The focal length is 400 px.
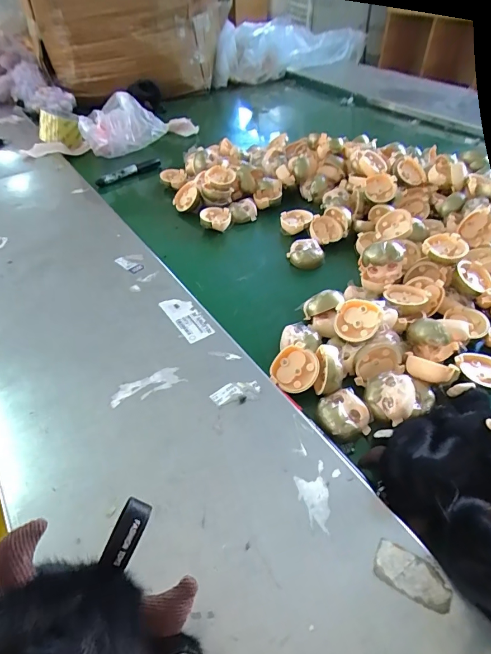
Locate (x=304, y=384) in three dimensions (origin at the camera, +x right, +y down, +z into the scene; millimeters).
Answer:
(59, 58, 398)

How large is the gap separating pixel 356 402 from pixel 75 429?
0.256m

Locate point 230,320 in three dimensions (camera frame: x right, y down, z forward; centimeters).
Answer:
(-1.8, -0.8, 48.9)

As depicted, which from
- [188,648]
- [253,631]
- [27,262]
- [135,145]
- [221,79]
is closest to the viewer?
[188,648]

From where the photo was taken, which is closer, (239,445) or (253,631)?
(253,631)

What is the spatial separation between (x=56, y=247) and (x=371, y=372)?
0.447 m

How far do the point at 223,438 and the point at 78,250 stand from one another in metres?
0.364

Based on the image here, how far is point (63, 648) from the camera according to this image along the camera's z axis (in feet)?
0.452

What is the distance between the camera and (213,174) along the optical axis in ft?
2.139

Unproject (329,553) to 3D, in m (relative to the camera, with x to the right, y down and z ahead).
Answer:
(0.059, 0.158, 0.277)

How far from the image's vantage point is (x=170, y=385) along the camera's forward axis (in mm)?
384

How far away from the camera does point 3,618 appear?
144 millimetres

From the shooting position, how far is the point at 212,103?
1.247 metres

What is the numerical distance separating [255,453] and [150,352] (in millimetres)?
156

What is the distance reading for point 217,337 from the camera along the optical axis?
426 millimetres

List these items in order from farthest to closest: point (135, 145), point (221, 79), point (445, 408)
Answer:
1. point (221, 79)
2. point (135, 145)
3. point (445, 408)

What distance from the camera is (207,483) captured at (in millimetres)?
313

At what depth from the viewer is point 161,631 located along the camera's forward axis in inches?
6.37

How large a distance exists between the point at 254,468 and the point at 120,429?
0.406ft

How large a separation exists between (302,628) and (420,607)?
7.7cm

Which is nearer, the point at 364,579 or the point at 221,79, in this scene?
the point at 364,579

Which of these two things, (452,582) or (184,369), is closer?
(452,582)

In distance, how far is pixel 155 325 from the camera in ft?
1.452
